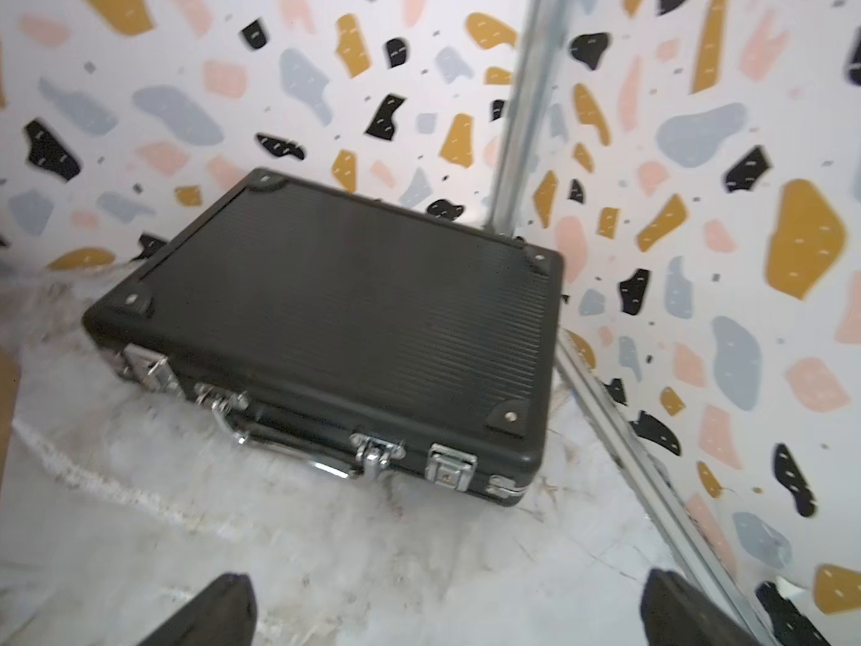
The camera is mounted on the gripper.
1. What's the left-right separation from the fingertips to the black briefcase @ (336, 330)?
Probably 3.0 inches left.
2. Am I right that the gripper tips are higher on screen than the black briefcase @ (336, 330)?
No.
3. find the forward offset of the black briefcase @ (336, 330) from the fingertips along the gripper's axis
7.3 inches or so.
